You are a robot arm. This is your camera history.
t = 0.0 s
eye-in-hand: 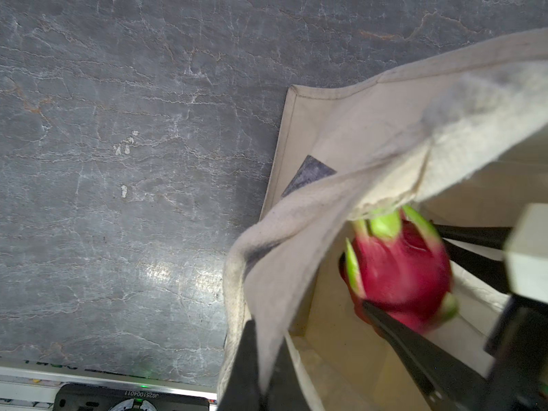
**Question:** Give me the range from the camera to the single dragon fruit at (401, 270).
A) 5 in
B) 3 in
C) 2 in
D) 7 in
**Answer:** D

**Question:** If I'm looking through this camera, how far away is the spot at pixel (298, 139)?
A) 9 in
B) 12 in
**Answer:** B

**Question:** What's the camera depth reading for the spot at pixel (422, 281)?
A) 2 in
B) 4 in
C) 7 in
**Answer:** C

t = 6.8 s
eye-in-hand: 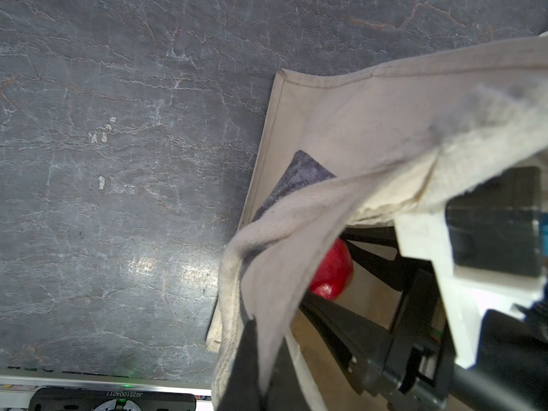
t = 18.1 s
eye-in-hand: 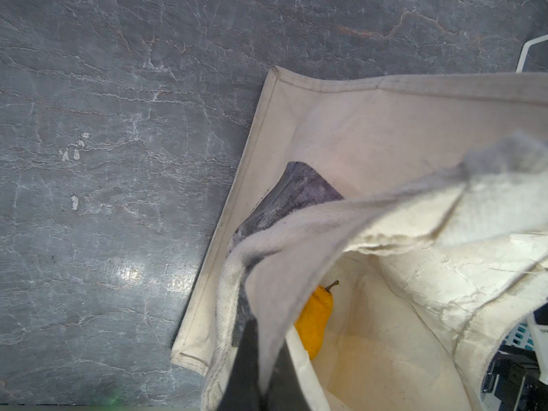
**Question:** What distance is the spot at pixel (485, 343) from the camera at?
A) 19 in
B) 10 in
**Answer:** B

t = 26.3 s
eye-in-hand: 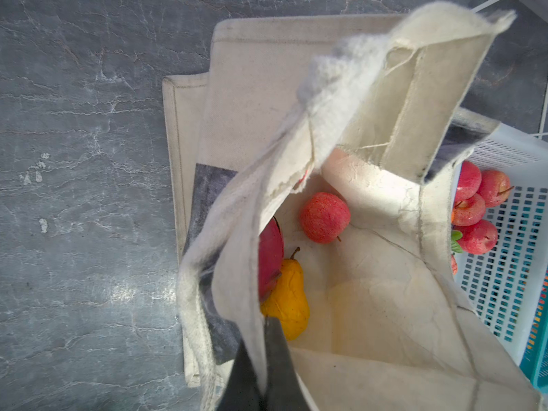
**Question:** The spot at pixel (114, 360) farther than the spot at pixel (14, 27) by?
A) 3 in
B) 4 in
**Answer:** A

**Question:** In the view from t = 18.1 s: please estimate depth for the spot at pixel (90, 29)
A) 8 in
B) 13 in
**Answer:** A

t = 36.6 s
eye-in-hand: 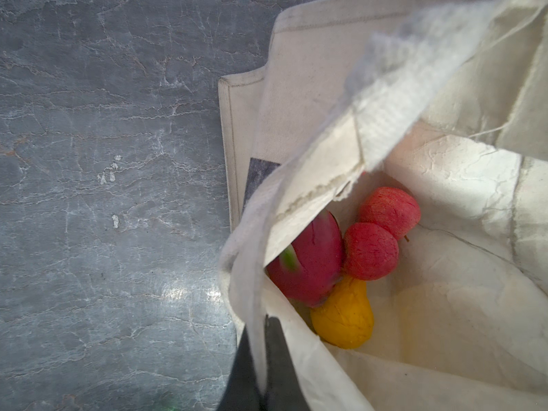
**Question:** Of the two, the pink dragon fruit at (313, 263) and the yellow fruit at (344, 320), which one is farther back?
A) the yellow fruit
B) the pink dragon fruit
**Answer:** A

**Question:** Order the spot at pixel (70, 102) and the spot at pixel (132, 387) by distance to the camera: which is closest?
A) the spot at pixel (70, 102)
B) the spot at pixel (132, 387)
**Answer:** A

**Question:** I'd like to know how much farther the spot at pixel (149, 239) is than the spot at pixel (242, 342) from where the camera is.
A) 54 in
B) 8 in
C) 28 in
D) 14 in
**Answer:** B

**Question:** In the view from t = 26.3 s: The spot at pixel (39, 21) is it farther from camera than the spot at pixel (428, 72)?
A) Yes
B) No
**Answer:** A

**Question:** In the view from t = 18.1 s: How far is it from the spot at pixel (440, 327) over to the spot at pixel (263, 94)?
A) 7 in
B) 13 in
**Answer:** B

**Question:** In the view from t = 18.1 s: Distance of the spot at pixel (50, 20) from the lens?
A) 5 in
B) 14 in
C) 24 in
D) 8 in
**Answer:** D

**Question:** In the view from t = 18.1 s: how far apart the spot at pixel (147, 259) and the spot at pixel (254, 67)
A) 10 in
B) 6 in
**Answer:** A

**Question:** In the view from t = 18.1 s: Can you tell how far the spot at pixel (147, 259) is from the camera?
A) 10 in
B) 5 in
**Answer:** A

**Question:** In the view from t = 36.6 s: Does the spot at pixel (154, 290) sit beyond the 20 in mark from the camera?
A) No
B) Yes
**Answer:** A

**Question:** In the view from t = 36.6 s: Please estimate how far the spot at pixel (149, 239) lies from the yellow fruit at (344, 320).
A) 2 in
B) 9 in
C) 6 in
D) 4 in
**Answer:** B

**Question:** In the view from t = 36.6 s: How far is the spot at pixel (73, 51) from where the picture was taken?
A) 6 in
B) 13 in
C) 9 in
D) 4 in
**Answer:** C

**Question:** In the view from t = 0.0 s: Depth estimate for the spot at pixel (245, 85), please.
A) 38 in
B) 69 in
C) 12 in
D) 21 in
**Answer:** C

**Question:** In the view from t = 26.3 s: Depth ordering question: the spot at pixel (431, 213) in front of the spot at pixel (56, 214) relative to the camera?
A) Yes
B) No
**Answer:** B

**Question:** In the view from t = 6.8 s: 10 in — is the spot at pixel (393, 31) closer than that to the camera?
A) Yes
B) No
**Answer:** B

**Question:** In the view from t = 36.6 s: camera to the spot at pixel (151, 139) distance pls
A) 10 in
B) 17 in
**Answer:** A

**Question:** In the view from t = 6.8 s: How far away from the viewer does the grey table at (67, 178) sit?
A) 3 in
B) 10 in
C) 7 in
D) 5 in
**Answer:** B

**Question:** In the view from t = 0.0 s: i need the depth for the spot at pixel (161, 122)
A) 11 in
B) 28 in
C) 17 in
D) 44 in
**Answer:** A

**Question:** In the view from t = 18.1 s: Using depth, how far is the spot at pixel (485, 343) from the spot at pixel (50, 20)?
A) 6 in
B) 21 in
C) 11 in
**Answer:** B

